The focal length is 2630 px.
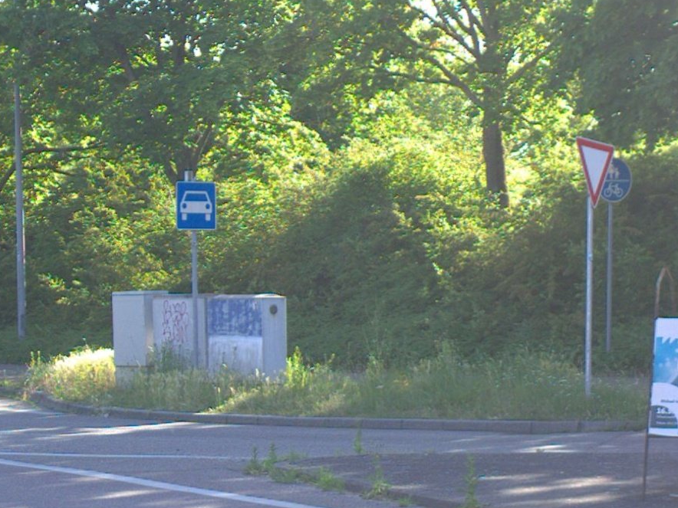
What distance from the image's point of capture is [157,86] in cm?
4711

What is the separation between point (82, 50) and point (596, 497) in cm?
3650

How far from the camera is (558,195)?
39778 mm

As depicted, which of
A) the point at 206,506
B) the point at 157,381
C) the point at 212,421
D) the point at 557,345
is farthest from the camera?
the point at 557,345

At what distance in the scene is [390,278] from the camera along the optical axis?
4128 cm

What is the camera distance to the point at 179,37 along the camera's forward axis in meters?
51.3

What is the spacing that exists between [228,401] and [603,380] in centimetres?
463

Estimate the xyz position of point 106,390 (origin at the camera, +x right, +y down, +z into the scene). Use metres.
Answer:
(-2.99, 1.75, 33.82)

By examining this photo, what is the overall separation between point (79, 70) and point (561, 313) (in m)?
17.6

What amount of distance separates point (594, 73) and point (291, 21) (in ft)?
42.3

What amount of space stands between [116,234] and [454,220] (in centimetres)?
1329

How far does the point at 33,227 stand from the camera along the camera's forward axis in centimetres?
6119

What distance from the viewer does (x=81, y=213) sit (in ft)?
179

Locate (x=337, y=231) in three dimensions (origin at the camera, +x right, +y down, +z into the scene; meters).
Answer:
(-0.04, -0.37, 43.06)

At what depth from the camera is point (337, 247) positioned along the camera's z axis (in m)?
42.7

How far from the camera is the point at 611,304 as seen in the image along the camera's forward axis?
3624 cm

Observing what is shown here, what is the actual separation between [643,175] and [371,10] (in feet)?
18.0

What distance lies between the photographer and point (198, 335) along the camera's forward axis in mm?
33778

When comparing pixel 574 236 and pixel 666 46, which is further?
pixel 574 236

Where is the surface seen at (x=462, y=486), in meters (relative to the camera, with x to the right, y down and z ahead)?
(0.90, 1.68, 19.12)

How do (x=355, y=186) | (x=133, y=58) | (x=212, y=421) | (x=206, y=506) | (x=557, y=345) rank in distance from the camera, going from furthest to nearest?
(x=133, y=58) → (x=355, y=186) → (x=557, y=345) → (x=212, y=421) → (x=206, y=506)

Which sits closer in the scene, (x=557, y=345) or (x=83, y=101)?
(x=557, y=345)

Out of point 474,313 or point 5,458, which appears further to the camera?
point 474,313
